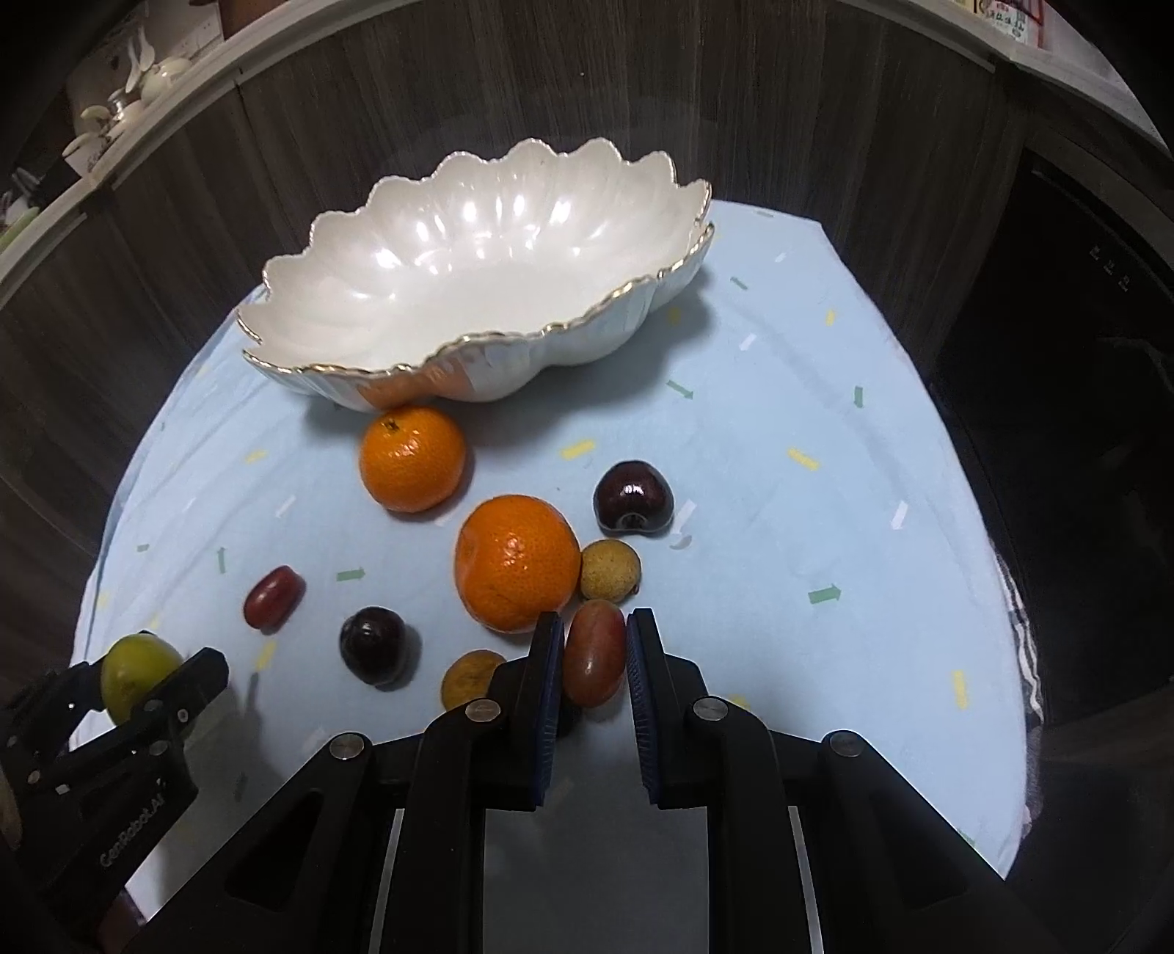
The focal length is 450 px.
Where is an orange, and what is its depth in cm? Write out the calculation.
Location: (515, 568)
Edges: (460, 596), (568, 524)
Apparent size = √((568 - 460)² + (596 - 524)²) = 130 px
Real size ≈ 4.2 cm
Distance = focal length × real size / apparent size = 450 × 4.2 / 130 = 14.5 cm
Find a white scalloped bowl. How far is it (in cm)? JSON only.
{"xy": [483, 273], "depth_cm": 28.5}
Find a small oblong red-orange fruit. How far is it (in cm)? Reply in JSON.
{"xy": [596, 647], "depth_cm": 12.0}
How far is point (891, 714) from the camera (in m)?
0.125
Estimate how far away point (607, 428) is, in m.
0.203
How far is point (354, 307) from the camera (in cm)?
26.6
